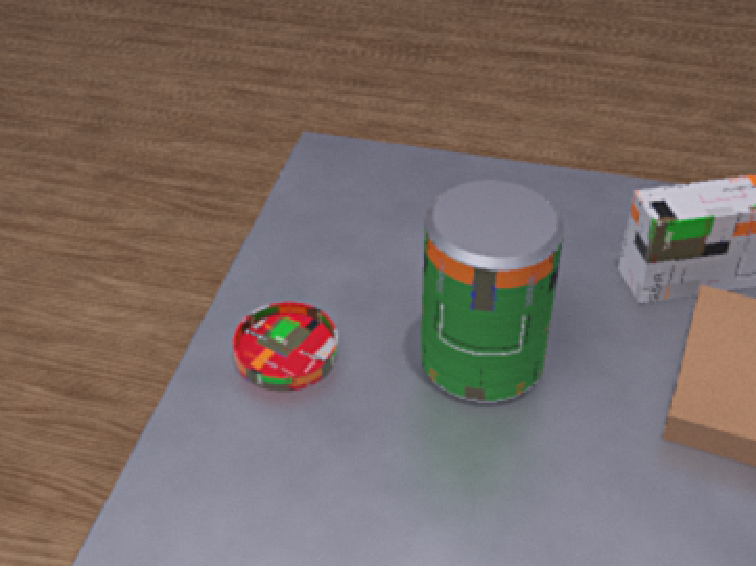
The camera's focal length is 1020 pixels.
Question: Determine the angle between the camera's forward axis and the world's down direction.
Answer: 47 deg

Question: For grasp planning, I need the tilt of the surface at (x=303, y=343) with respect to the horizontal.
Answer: 0 deg

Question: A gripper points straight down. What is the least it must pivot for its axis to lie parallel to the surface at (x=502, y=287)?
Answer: 0 deg

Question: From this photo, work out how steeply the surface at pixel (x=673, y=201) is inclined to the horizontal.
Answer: 0 deg

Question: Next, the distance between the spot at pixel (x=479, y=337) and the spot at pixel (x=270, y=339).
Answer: 6 inches

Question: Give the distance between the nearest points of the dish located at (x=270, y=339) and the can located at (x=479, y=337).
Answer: 2 inches

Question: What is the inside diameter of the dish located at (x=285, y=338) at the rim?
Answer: 2 inches

